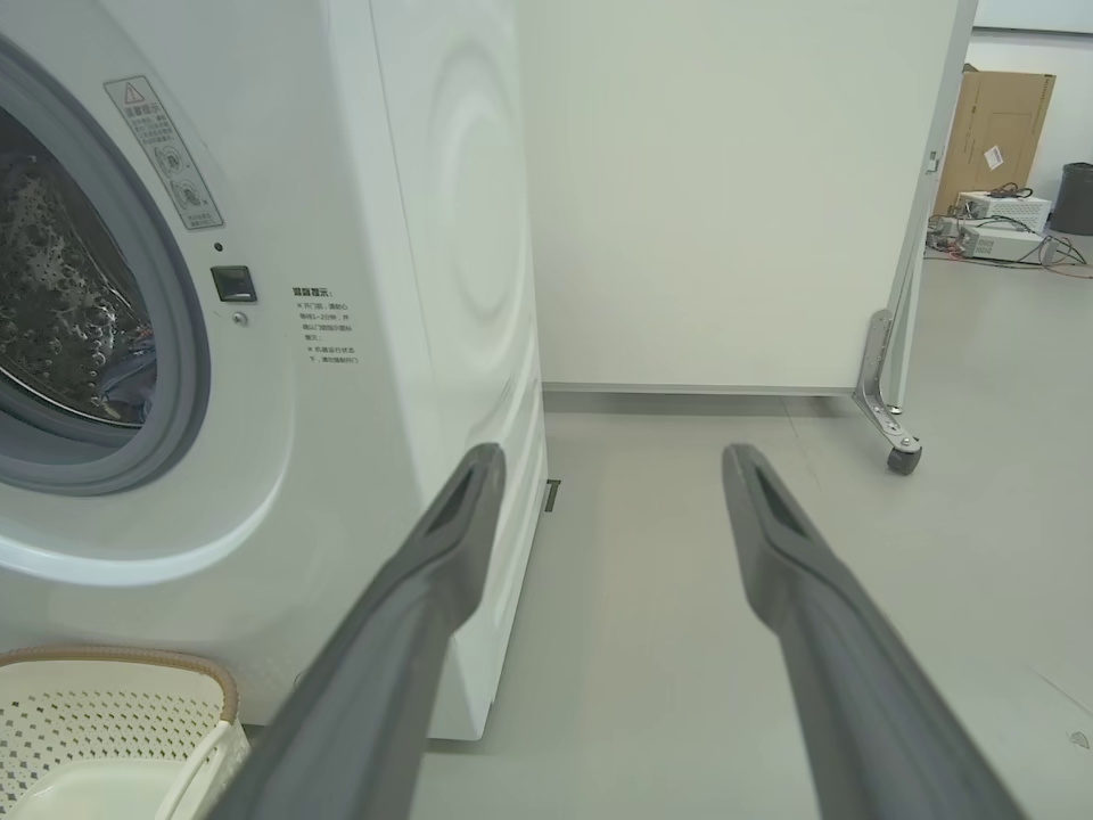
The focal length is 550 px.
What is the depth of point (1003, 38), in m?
2.65
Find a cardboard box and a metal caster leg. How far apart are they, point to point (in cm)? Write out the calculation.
Cardboard box: pixel (1004, 98), depth ≈ 261.6 cm
Metal caster leg: pixel (903, 459), depth ≈ 93.3 cm
Difference across the image ≈ 228.9 cm
Depth difference = 261.6 - 93.3 = 168.3 cm
Total distance = √(difference across the image² + depth difference²) = √(228.9² + 168.3²) = 284.1 cm
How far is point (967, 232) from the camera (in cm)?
234.9
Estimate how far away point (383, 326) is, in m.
0.32
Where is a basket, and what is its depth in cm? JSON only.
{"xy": [83, 732], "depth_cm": 51.8}
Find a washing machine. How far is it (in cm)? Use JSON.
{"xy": [199, 300], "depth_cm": 33.2}
